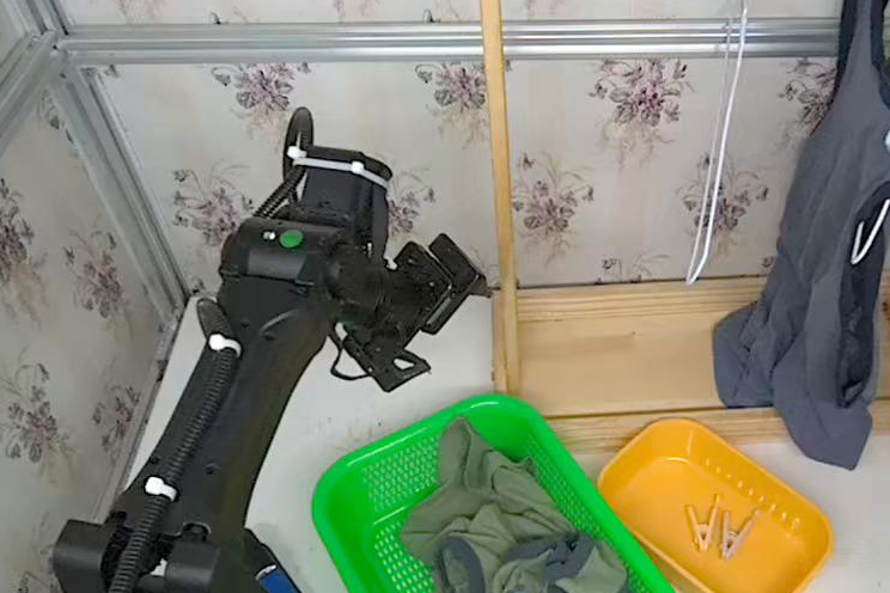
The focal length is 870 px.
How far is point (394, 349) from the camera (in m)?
0.751
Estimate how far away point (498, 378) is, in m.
1.085
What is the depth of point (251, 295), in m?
0.566
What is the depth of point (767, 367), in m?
1.062
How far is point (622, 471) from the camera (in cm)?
99.1
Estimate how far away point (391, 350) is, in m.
0.753
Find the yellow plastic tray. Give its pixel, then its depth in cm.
(720, 530), 97.9 cm
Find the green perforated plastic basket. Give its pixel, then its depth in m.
(364, 507), 0.981 m
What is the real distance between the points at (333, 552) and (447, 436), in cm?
18.3
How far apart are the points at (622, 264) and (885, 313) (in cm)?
37.2
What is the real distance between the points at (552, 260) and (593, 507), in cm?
45.4
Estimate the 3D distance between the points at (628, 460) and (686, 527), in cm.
10.2
